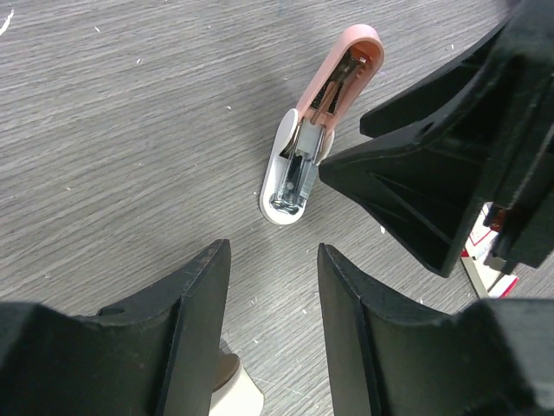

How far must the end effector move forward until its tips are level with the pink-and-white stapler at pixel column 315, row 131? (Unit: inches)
3.1 inches
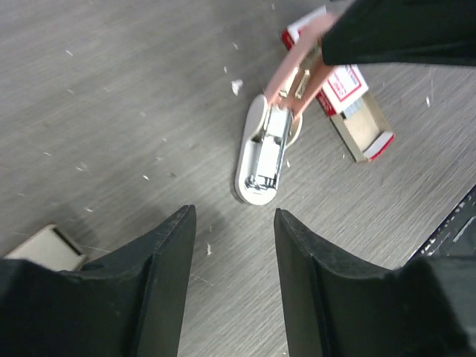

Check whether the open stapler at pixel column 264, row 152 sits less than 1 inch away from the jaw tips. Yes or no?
No
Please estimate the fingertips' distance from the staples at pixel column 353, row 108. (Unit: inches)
5.1 inches
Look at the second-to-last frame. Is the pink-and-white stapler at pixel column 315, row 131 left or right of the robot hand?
Right
